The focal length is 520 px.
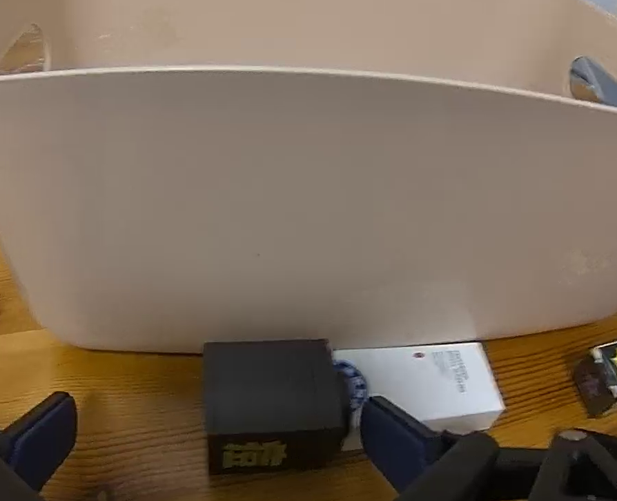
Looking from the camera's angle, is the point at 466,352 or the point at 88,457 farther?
the point at 466,352

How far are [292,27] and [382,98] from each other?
21.0cm

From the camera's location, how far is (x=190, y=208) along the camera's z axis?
12.3 cm

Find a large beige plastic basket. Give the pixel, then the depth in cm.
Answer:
(322, 188), 12.3 cm

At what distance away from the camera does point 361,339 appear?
0.586 feet

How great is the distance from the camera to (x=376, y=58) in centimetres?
31.2

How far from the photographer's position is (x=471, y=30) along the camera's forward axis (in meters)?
0.304

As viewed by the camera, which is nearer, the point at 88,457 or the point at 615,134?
the point at 615,134

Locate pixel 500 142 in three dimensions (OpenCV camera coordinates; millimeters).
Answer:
(47, -26, 119)

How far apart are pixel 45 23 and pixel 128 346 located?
0.161 metres

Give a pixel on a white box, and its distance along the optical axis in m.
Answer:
(453, 388), 0.178 m

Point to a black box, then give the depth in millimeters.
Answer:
[274, 408], 146 millimeters

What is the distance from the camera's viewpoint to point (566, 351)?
217 millimetres

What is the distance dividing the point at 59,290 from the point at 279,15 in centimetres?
21.2

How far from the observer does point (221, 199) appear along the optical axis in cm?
12.2

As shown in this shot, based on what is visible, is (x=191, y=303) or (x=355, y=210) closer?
(x=355, y=210)

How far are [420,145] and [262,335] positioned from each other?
0.084 meters

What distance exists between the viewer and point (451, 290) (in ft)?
0.544

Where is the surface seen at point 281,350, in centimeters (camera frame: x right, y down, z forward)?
(-0.8, 3.1, 16.0)

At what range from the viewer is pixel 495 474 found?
3.56 inches
